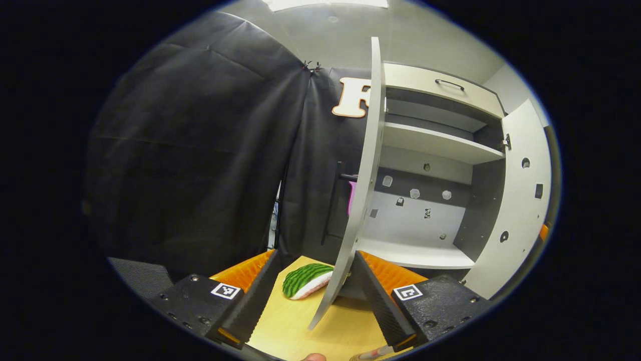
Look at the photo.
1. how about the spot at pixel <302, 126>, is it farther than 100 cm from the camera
no
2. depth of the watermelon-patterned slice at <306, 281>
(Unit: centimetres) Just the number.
50.2
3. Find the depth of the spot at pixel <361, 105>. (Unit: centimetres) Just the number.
72.3
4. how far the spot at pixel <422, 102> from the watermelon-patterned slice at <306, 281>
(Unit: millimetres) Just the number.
867
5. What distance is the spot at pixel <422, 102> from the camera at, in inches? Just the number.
16.5
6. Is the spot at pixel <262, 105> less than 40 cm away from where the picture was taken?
no
